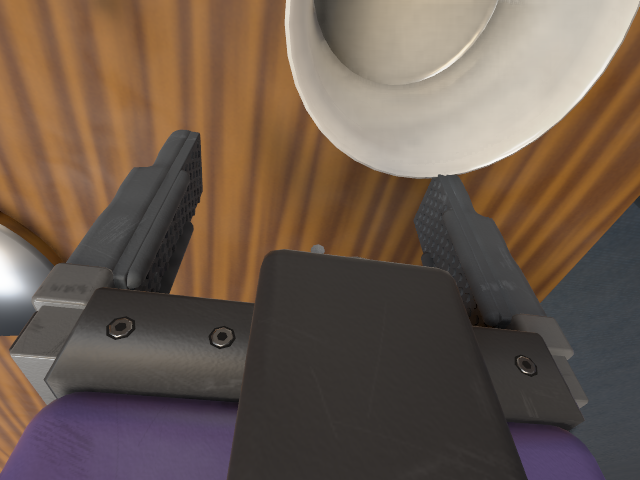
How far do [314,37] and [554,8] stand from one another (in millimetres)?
93

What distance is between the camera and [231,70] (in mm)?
209

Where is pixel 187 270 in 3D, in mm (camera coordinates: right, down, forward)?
(-115, 26, 320)

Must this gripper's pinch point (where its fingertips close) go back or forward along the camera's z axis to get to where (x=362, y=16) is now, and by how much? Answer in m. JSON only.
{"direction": "forward", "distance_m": 0.031}

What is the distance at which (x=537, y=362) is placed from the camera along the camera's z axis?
7.6cm

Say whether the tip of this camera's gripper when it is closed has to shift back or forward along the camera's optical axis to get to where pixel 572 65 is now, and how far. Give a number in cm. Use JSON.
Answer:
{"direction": "back", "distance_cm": 2.7}

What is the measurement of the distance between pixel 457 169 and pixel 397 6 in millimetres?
97

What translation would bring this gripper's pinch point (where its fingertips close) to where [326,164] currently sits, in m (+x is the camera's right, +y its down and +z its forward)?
(0.006, -0.026, 0.093)

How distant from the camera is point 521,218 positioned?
0.28 metres

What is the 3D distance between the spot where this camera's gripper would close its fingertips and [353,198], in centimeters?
11.6

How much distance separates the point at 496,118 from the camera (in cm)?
15.2

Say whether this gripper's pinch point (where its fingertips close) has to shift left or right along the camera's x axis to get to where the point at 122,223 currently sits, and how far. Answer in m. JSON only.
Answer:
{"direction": "left", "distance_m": 0.051}

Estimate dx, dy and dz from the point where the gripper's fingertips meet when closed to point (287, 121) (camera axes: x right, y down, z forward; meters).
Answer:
(-0.019, -0.048, 0.073)

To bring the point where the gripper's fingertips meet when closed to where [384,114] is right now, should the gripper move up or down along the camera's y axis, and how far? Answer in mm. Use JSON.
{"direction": "up", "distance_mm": 35}

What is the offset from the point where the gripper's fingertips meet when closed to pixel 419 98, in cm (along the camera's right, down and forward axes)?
(5.3, -4.9, 3.6)

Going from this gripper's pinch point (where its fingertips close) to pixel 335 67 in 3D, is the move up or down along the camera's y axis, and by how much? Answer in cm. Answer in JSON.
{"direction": "up", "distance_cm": 6.0}

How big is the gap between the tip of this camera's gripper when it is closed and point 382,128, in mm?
39

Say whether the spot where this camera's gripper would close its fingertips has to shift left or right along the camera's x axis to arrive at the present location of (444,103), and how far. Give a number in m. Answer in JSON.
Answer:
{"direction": "right", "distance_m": 0.063}

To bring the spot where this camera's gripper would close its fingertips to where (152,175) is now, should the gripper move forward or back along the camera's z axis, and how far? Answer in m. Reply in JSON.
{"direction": "back", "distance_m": 0.042}

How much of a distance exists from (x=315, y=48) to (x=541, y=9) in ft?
0.30
